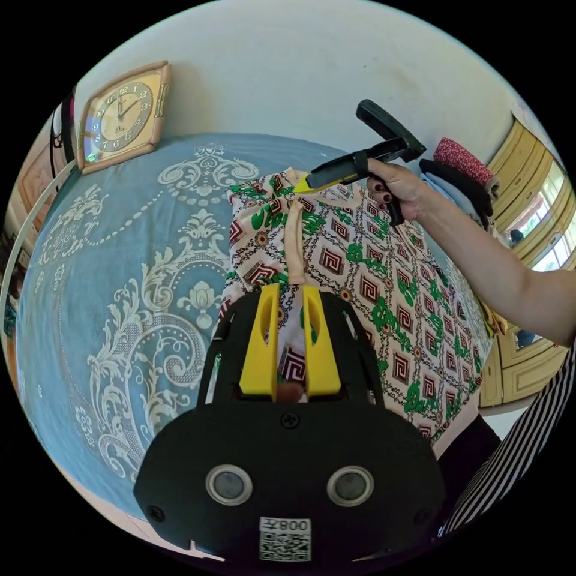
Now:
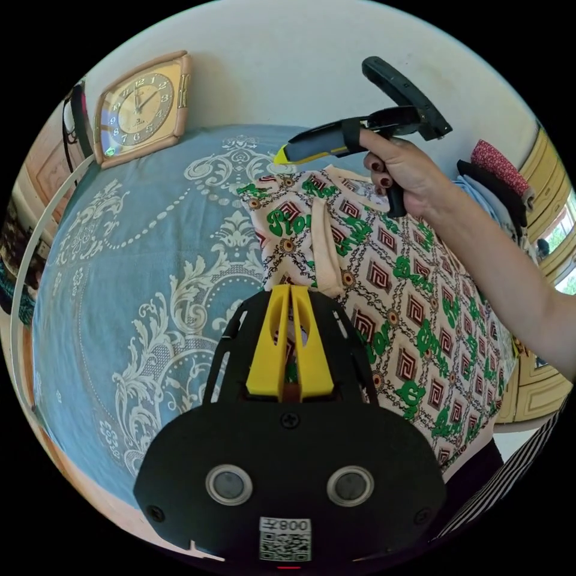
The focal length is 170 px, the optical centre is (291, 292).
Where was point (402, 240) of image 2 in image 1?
[355, 230]
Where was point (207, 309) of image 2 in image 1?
[173, 290]
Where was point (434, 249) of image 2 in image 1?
[388, 237]
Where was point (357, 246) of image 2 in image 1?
[310, 236]
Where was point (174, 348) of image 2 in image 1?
[143, 326]
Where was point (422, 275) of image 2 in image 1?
[375, 258]
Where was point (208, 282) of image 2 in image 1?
[174, 268]
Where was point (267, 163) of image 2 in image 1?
[232, 168]
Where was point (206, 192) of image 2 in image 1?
[176, 194]
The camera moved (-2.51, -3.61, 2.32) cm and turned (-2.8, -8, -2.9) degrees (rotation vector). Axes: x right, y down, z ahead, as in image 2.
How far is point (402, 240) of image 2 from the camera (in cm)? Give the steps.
Same point in image 1: (355, 230)
Lens distortion: too large to triangulate
Estimated depth ≈ 25.3 cm
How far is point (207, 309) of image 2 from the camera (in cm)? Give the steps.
Same point in image 1: (173, 290)
Lens distortion: too large to triangulate
Estimated depth ≈ 17.0 cm
